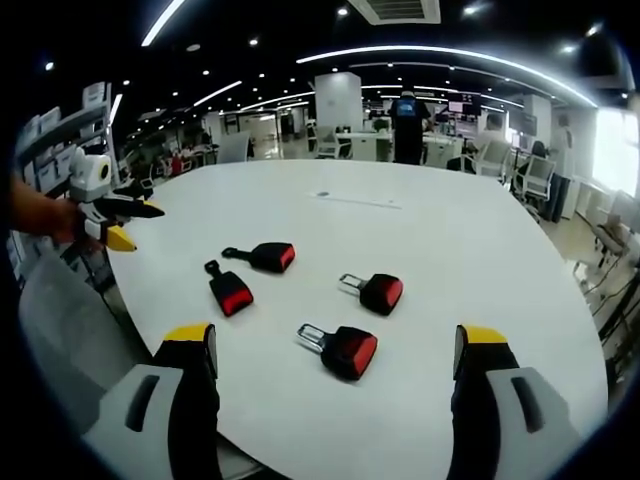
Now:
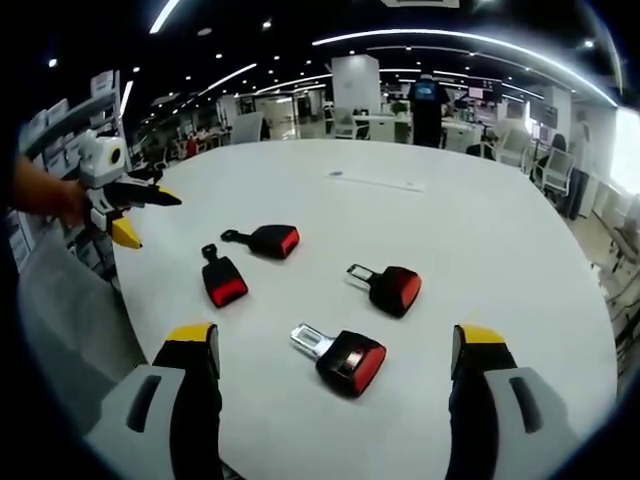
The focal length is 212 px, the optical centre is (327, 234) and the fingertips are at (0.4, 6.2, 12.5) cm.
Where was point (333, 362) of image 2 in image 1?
[334, 351]
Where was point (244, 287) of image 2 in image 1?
[250, 297]
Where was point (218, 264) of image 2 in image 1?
[223, 278]
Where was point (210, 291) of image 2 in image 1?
[220, 302]
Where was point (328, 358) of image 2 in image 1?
[330, 349]
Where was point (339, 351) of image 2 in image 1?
[339, 342]
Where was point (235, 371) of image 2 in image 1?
[248, 367]
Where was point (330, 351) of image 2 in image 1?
[331, 343]
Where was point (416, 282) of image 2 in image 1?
[398, 286]
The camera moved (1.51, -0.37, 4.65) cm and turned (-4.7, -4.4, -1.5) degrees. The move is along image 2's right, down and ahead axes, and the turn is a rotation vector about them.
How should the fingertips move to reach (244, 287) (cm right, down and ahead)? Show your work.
In image 1: (250, 297)
Lens distortion: small
Corrected for the turn = (250, 297) rotated by (4.7, 4.4, 1.5) degrees = (268, 275)
Disparity in x = 268 - 244 = 24 px
Pixels from centre = 268 - 327 = -59 px
Depth = (focal length * move right - pixels from centre * move ahead) / disparity = (212 * 1.51 - (-59) * 4.65) / 24 = (320.12 - (-274.35)) / 24 = 594.47 / 24 = 24.8 cm
Right of the camera: about -10.4 cm
Down from the camera: about 6.7 cm
From the fingertips = (right, down, depth) - fingertips = (-10.4, 6.7, 24.8) - (0.4, 6.2, 12.5) = (-10.8, 0.5, 12.3) cm
Between the fingers? no
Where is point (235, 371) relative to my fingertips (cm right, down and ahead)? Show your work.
In image 1: (248, 367)
Lens distortion: too large to triangulate
Estimated depth: about 16.5 cm
Right of the camera: about -9.2 cm
Down from the camera: about 13.7 cm
From the fingertips = (right, down, depth) - fingertips = (-9.2, 13.7, 16.5) - (0.4, 6.2, 12.5) = (-9.6, 7.5, 4.0) cm
Between the fingers? no
